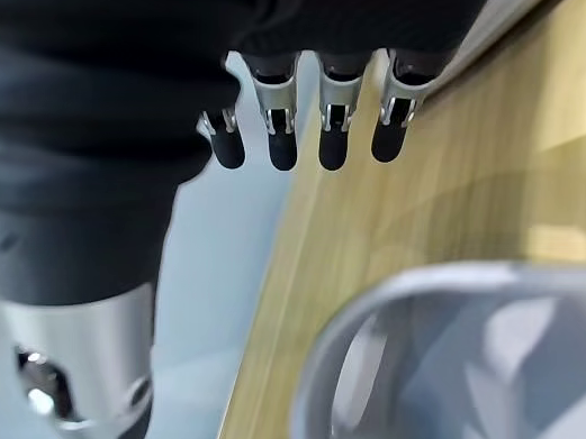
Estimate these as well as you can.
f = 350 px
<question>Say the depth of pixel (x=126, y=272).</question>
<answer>2.7 inches.</answer>
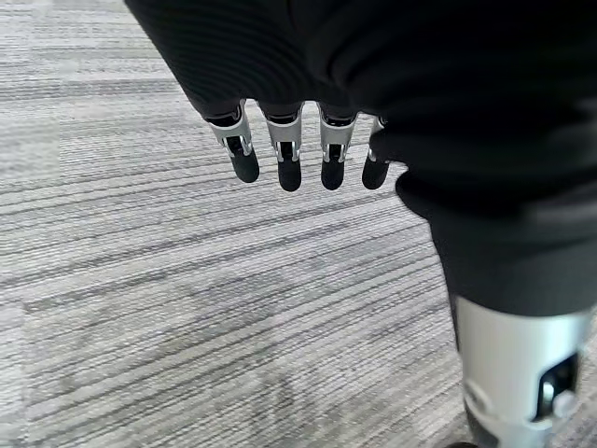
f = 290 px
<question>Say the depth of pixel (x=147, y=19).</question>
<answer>2.7 inches.</answer>
